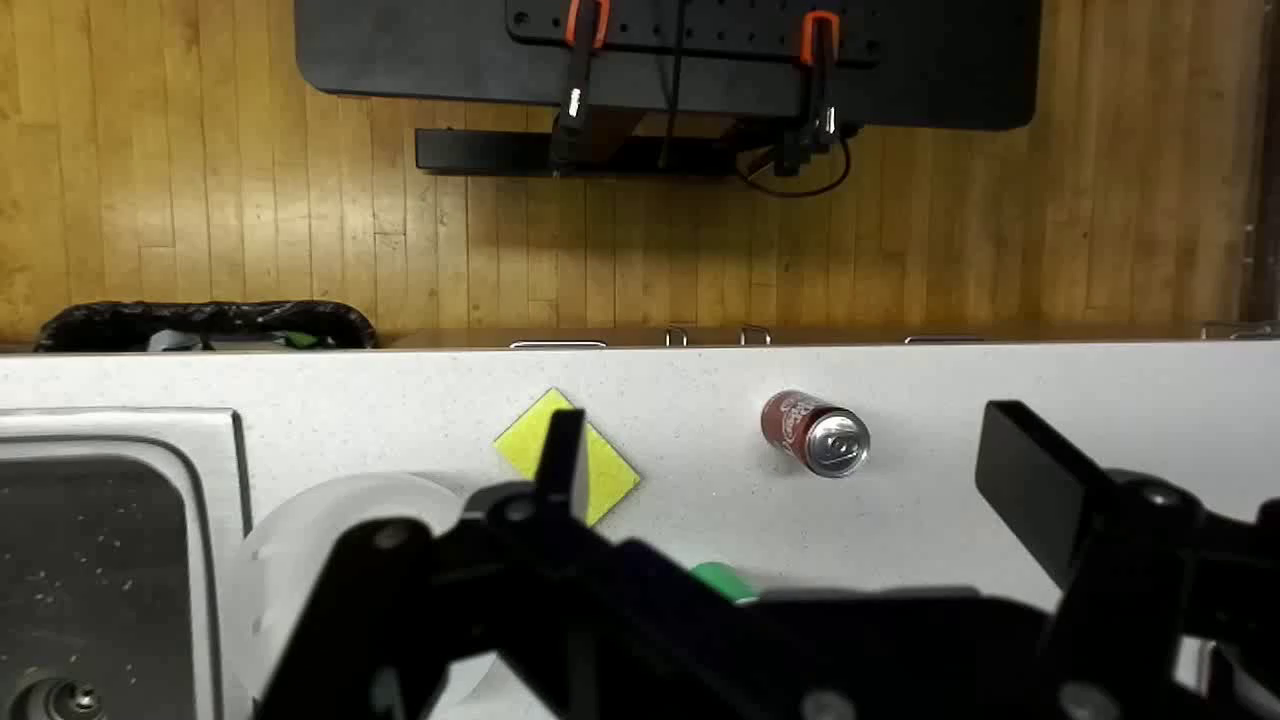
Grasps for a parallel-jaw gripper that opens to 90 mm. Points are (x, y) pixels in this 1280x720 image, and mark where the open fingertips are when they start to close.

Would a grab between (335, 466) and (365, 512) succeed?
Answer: Yes

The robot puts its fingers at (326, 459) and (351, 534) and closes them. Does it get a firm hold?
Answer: Yes

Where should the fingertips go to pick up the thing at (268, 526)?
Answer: [[311, 469], [343, 529]]

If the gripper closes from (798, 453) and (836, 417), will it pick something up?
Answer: No

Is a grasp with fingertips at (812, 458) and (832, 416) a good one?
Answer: No

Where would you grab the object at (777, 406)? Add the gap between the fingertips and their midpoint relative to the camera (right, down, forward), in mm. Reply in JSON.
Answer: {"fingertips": [[803, 480], [842, 394]], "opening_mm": 76, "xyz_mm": [144, 63, 591]}

